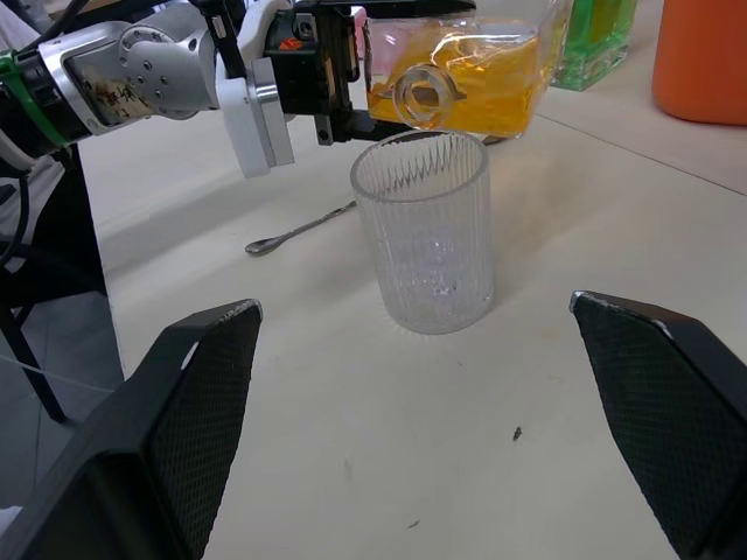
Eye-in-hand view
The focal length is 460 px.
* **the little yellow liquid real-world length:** 8.1 cm
